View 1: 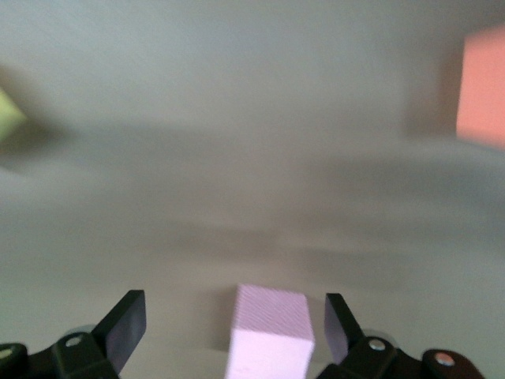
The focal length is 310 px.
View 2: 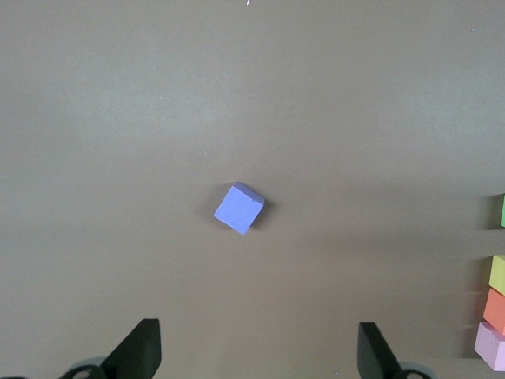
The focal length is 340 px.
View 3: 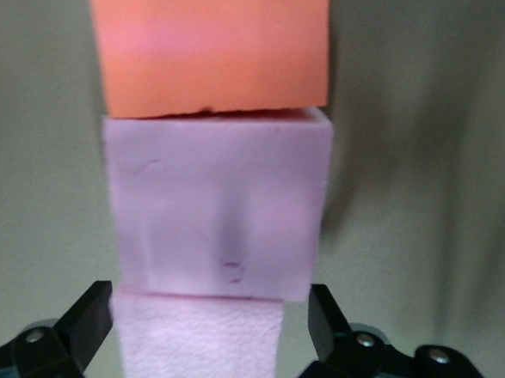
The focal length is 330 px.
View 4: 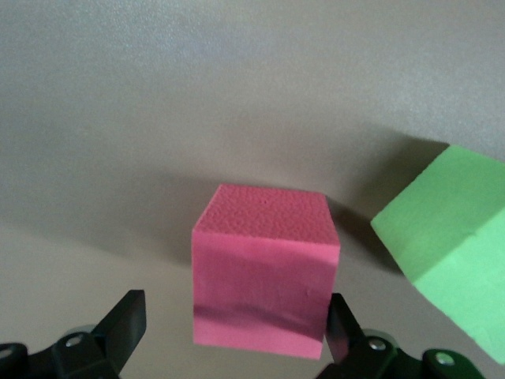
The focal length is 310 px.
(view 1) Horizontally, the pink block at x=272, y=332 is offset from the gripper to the right.
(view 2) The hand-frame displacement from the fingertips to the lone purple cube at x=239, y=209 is 0.06 m left, 0.03 m up and 0.38 m forward.
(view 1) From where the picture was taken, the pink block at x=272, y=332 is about 0.23 m away.
